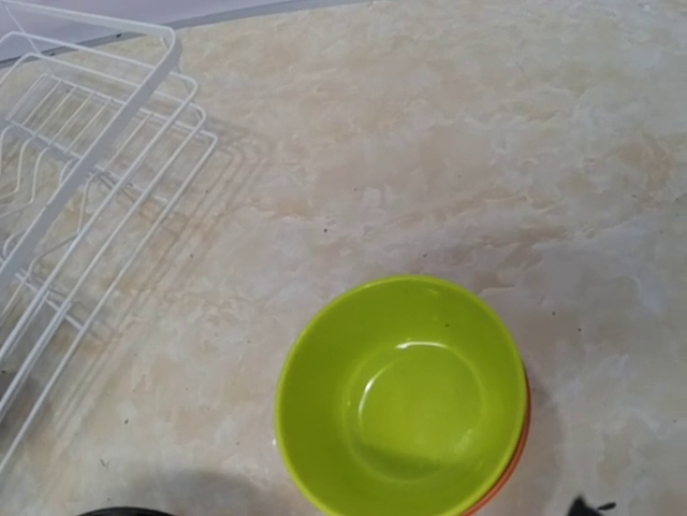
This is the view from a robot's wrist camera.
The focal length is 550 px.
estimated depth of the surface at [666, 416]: 10.1 in
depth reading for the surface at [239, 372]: 13.3 in
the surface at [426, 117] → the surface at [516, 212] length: 3.9 in
